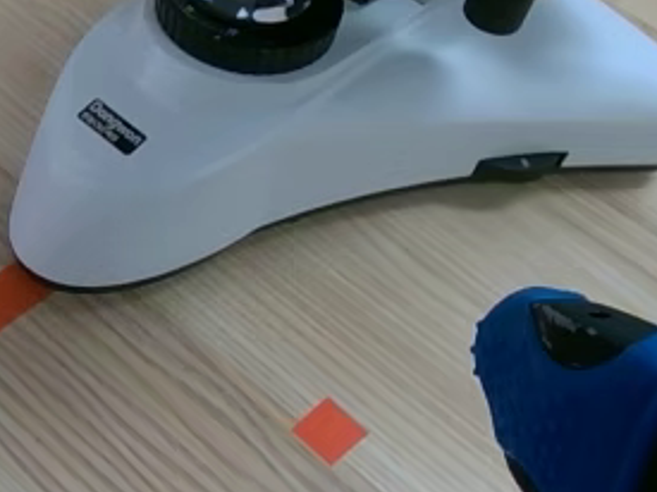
Input: please estimate depth for pixel column 87, row 216
Answer in a sentence.
Output: The distance from the camera to pixel column 87, row 216 comes out to 30.4 centimetres.
Input: Which one is closer to the lens, pixel column 433, row 397 or pixel column 519, row 163, in this image? Answer in a sentence.
Output: Of pixel column 433, row 397 and pixel column 519, row 163, the shallower in depth is pixel column 433, row 397.
Input: Give me the range from the camera to pixel column 395, row 402. Answer in a sentence.
Output: Relative to the camera, pixel column 395, row 402 sits at a depth of 33.8 centimetres.
Input: depth of pixel column 166, row 426
Answer in a sentence.
Output: Pixel column 166, row 426 sits 30.7 centimetres from the camera.
Input: I'd like the distance from the camera to pixel column 352, row 211. Answer in a sentence.
Output: The distance from the camera to pixel column 352, row 211 is 39.0 centimetres.
